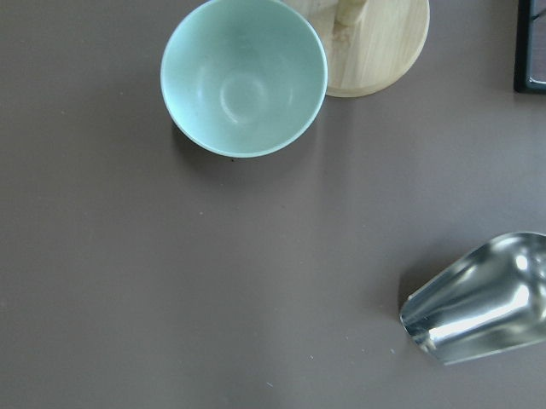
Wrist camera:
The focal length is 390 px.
Range to the spot at pixel 244,244? In centimetres, please.
37
distance from the spot at pixel 238,330 to the spot at pixel 331,118? In centimetres, please.
22
Report the depth value at the spot at pixel 331,118. In centimetres, please.
37
